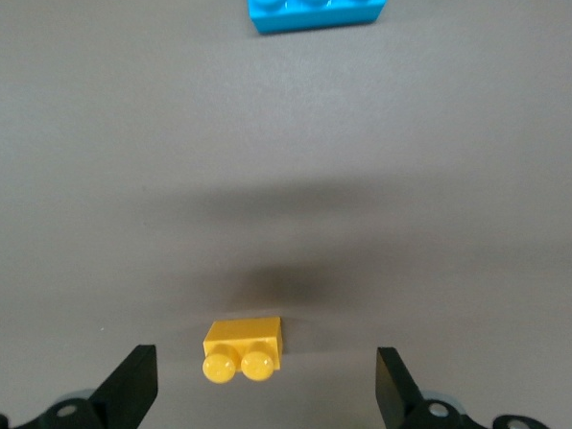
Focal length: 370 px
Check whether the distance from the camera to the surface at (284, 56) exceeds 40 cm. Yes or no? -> No.
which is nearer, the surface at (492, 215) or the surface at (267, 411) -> surface at (492, 215)
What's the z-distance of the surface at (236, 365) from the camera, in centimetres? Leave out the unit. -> 29.9
